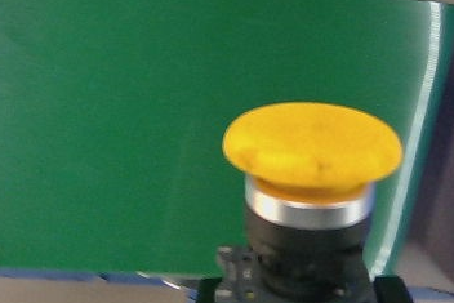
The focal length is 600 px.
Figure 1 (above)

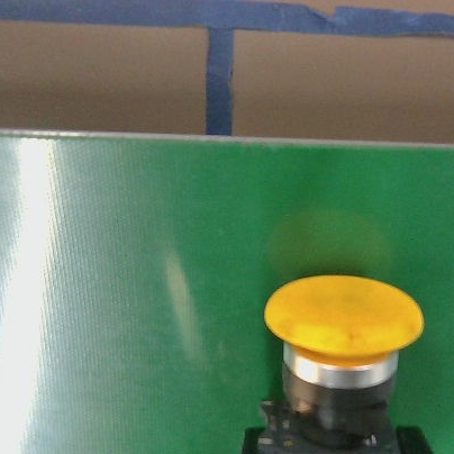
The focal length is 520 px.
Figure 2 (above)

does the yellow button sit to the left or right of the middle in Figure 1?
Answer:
Right
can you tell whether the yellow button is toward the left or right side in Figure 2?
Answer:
Right
